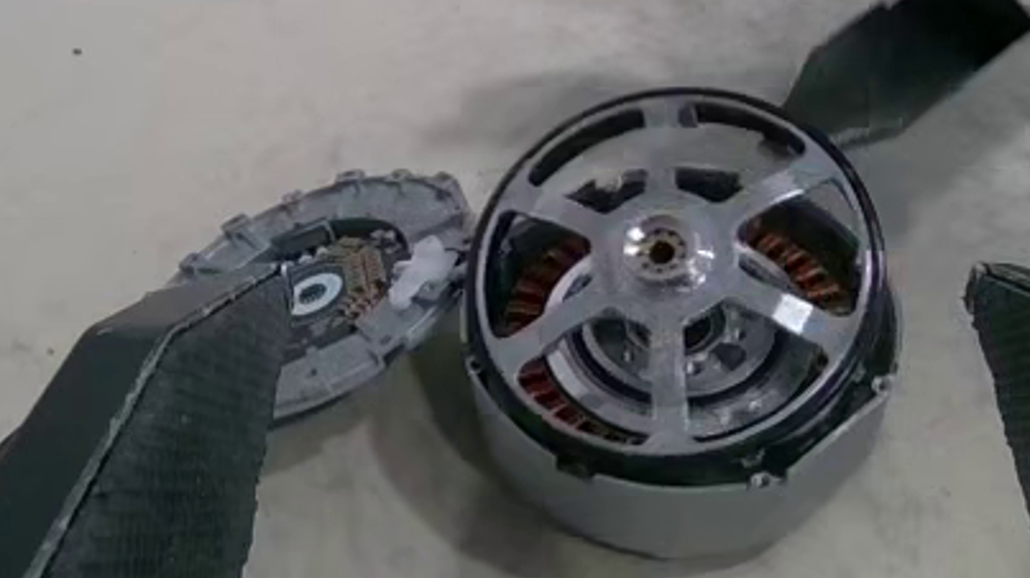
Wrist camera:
Input: Sweeping a ruler's edge bottom-to-top across the picture, which object does it meet first, the spoked rotor or the motor housing?
Output: the motor housing
Input: If you slide a card upward over the picture from the bottom, which of the spoked rotor or the motor housing disappears later?
Output: the spoked rotor
